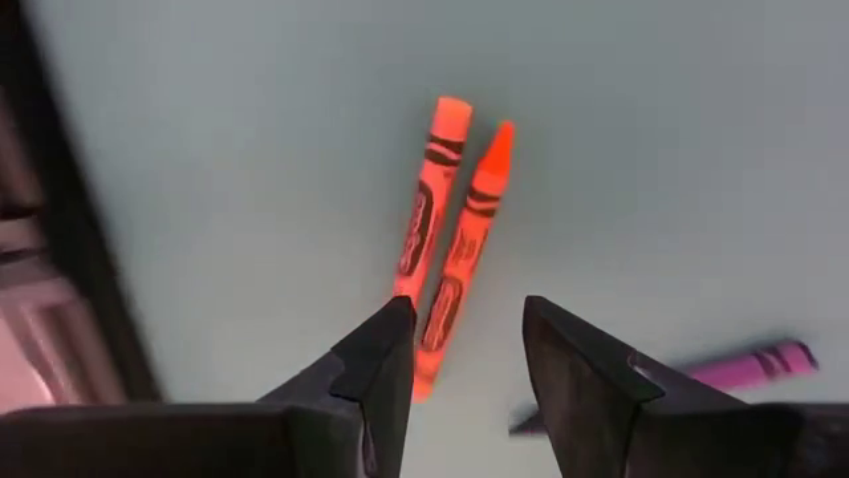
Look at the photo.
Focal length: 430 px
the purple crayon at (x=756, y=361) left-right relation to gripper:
Right
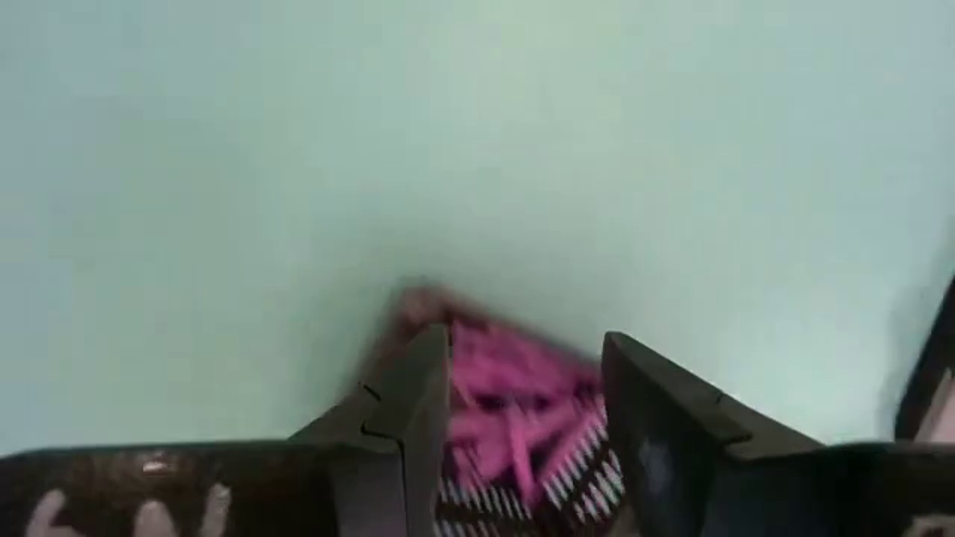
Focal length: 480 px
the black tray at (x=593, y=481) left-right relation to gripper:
Right
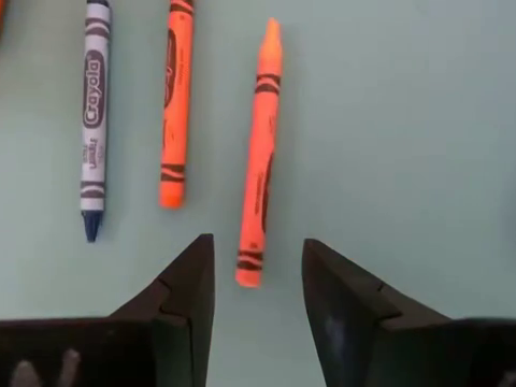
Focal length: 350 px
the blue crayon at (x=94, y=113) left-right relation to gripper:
Left
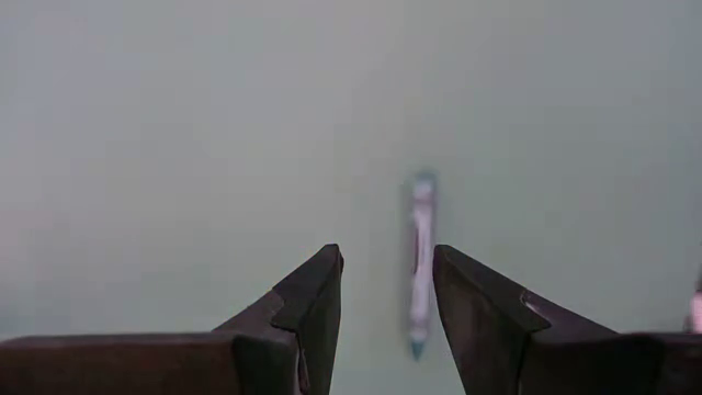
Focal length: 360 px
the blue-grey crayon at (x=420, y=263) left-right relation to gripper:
Right
